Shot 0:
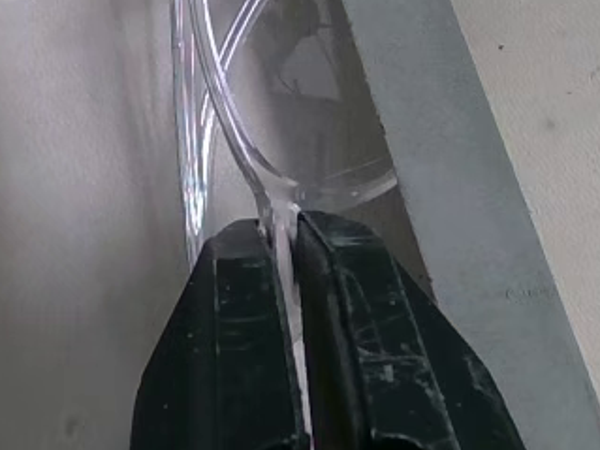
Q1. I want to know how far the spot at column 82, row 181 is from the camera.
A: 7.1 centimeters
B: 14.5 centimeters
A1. B

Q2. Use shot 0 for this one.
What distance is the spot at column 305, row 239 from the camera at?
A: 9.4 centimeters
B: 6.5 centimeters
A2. A

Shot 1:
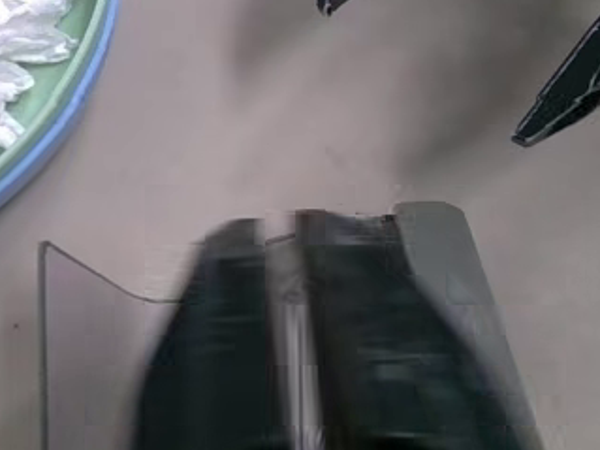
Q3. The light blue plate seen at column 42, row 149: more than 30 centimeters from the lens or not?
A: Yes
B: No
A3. B

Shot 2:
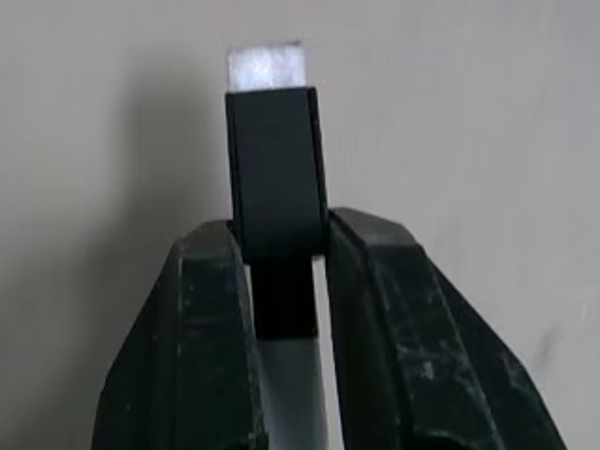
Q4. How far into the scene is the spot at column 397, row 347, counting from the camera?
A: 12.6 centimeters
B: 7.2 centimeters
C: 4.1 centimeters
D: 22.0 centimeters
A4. B

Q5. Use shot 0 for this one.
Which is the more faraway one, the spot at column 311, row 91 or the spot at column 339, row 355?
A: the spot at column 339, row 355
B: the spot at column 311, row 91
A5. B

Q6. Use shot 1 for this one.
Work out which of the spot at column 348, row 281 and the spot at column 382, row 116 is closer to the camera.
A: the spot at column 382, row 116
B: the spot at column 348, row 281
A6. B

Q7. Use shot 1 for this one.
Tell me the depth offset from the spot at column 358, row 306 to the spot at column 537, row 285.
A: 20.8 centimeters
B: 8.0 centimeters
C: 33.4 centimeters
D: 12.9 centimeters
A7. D

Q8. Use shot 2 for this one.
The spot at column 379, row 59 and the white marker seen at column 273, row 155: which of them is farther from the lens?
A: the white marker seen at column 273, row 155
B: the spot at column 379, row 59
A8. B

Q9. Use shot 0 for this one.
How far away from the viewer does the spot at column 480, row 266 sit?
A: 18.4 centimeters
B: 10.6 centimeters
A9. B

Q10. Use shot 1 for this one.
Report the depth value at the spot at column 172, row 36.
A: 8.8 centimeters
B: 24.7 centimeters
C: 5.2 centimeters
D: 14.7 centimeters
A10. B

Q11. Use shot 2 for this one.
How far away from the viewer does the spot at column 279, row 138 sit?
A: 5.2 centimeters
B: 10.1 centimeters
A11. B

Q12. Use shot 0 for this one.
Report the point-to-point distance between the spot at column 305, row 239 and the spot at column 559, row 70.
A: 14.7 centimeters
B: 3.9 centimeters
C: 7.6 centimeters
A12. C

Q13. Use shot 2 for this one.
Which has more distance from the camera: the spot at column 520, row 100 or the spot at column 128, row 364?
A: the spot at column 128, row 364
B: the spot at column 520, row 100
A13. B

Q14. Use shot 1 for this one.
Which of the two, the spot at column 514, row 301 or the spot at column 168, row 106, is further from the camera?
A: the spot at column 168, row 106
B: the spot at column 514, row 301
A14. A

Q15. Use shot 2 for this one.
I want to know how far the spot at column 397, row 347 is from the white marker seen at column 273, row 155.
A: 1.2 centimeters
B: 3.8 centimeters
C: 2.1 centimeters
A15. B

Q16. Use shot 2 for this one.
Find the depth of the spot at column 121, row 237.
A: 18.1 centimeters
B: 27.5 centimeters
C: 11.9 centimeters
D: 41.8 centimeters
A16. C

